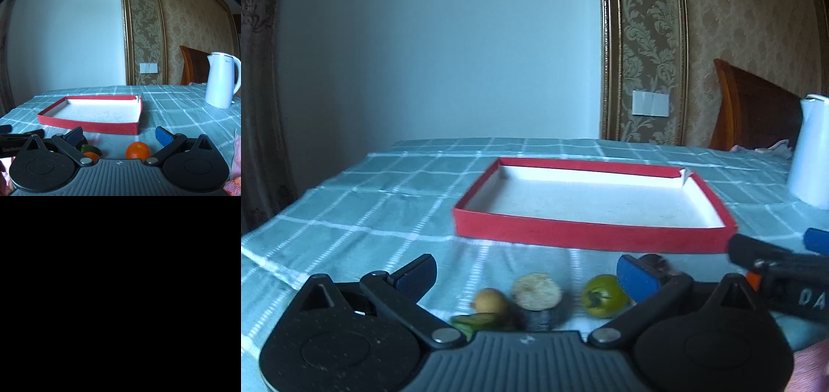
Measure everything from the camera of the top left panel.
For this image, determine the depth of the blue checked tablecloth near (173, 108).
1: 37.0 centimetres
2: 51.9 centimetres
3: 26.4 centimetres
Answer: 1
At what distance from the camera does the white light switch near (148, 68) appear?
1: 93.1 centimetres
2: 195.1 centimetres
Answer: 1
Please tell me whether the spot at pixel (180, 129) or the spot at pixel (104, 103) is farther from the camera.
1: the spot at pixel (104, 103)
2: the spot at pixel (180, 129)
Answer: 1
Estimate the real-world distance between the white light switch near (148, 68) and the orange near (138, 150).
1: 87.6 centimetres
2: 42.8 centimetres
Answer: 1
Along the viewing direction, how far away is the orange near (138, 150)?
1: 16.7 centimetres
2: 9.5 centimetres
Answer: 1
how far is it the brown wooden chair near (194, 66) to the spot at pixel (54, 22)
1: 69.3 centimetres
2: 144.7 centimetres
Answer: 2
